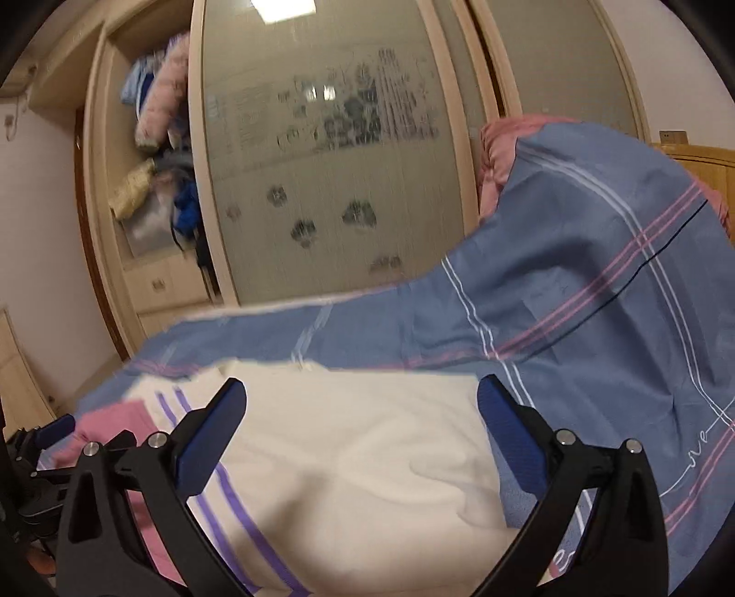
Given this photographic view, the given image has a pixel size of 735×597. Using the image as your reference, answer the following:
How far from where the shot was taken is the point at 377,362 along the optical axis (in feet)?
1.379

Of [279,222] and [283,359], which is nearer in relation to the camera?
[283,359]

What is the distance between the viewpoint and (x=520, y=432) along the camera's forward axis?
7.3 cm

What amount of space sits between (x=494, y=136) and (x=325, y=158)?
1.499 ft

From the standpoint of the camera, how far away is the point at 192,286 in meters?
0.894

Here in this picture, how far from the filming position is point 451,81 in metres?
0.628

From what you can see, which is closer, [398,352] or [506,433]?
[506,433]

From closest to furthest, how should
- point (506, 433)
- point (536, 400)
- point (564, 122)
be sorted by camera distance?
point (506, 433), point (536, 400), point (564, 122)

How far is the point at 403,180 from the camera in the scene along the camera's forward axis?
2.447ft

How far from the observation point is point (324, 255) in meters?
0.817

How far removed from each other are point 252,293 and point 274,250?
0.526 feet

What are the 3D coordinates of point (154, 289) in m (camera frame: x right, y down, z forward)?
(-0.824, -0.040, 0.894)

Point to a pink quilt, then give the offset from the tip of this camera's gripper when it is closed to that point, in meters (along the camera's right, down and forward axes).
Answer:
(496, 161), offset (0.303, -0.351, 0.409)

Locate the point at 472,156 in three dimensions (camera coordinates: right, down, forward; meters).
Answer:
(0.319, -0.420, 0.711)

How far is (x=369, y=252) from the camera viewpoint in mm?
818

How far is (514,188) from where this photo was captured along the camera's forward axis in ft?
1.473

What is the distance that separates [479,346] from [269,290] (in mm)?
656

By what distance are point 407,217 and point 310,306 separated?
0.371m
